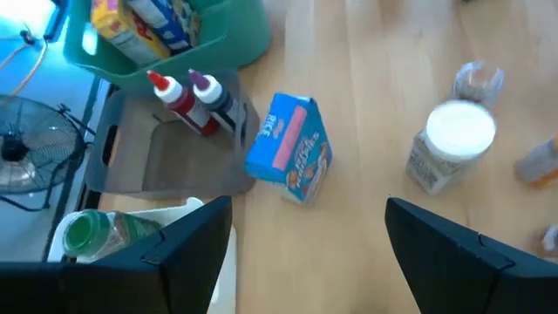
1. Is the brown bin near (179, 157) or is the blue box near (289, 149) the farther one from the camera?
the brown bin
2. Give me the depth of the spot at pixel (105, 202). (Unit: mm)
around 420 mm
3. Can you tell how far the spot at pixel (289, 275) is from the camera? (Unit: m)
around 0.307 m
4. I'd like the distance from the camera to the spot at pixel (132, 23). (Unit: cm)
around 38.9 cm
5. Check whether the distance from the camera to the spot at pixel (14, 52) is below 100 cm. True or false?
false
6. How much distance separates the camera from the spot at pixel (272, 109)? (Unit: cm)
around 23.3 cm
